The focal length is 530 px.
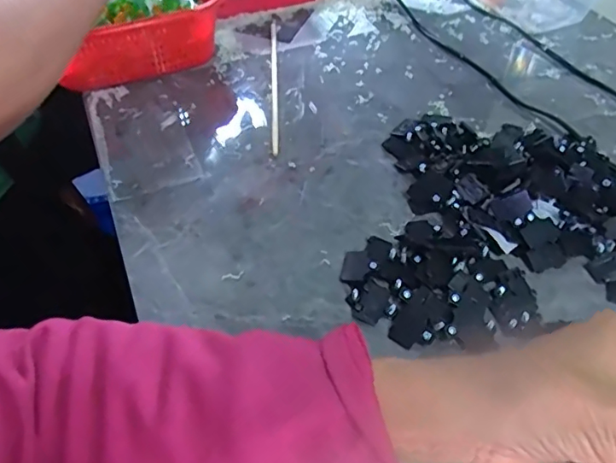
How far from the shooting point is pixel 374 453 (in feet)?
0.709

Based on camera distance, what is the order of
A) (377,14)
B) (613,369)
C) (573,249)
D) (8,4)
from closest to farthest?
(613,369) < (8,4) < (573,249) < (377,14)

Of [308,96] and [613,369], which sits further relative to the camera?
[308,96]

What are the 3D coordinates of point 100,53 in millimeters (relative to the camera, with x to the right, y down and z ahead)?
(-171, -147, 433)

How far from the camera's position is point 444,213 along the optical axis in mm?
368

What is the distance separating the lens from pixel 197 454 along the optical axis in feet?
0.732

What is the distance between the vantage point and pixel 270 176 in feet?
1.295

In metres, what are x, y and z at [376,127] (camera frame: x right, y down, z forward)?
(0.056, -0.085, 0.432)

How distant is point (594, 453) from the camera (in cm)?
19.5

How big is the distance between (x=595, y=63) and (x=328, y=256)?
345 mm

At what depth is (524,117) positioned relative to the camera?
44.2 centimetres

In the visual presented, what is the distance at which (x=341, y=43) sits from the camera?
1.678ft

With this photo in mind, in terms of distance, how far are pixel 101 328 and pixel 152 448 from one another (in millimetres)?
62

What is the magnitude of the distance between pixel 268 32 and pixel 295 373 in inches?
15.39

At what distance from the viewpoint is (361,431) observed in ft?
0.699

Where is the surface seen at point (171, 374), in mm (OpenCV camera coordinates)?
(-60, 63, 230)

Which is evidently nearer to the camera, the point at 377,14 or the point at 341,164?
the point at 341,164

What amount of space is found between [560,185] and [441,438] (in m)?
0.226

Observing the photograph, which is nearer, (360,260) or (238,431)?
(238,431)

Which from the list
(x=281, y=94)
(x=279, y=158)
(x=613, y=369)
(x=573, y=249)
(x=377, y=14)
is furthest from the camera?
(x=377, y=14)

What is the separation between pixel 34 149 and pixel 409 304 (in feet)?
1.300

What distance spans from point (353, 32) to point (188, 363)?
15.81 inches

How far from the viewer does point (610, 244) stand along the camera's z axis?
34.3 cm
